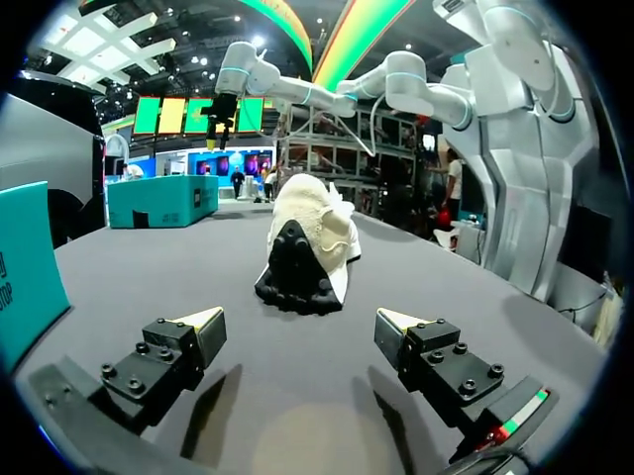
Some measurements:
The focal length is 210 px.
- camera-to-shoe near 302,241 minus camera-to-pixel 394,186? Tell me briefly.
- Estimated -2.307 m.
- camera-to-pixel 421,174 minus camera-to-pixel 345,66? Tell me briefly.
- Estimated -0.937 m.
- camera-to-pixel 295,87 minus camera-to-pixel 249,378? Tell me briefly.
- Estimated 0.546 m.
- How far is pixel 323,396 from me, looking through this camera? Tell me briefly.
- The depth is 0.099 m.
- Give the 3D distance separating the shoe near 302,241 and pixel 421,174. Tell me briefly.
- About 3.192 m apart.
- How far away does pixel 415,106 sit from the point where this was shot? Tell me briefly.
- That's 0.449 m.
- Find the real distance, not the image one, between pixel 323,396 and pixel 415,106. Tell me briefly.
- It comes to 0.645 m.
